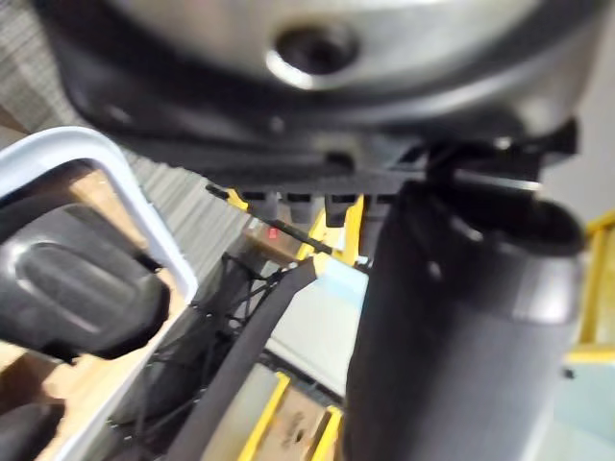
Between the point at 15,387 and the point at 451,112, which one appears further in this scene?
the point at 15,387

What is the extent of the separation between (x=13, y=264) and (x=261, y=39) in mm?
335

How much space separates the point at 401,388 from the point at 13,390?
434 mm

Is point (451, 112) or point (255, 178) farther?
point (255, 178)

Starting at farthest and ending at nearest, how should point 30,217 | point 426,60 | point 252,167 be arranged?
point 30,217 > point 252,167 > point 426,60

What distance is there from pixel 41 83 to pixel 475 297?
3.213ft

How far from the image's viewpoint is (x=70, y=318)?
32.2 centimetres

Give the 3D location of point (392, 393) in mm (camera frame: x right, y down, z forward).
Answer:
(14, 29, 57)

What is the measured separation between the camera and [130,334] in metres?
0.41

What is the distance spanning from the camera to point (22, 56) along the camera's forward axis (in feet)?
1.94

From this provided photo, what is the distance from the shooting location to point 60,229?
27.7 cm

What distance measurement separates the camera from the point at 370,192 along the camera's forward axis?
0.242ft

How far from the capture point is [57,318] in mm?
308

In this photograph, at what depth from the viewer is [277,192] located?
88 millimetres

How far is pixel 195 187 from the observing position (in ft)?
4.08

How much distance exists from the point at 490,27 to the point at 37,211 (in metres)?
0.35

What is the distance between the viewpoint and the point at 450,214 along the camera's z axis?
4.6 cm

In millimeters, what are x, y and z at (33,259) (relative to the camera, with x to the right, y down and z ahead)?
(-262, 12, 261)

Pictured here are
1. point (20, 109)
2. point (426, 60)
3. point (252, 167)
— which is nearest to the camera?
point (426, 60)

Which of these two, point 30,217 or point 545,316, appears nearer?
point 545,316

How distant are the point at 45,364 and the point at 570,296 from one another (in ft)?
1.53

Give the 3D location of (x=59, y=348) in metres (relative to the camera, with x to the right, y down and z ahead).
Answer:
(-0.299, 0.116, 0.328)

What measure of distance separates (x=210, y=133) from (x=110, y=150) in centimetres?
36.5
